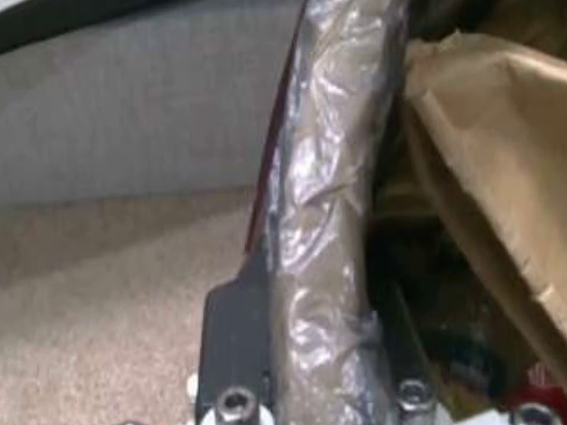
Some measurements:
please estimate depth for pixel column 142, row 162
52.8 centimeters
What is the depth value of pixel column 107, row 71?
45.6 centimeters
Pick the nearer of pixel column 270, row 61 and pixel column 72, row 260.
Pixel column 270, row 61
i need the depth for pixel column 141, row 302
52.8 centimeters
How far does pixel column 0, row 177 lie from the point of view of this shot?
52.1 centimeters
Camera distance of pixel column 162, row 300?
52.9 centimeters
How much is the distance from pixel column 142, row 162 to pixel column 270, row 61?
14.8 centimeters
Report the point-to-point distance between pixel column 162, row 300 and pixel column 107, row 71.
16.9 centimeters
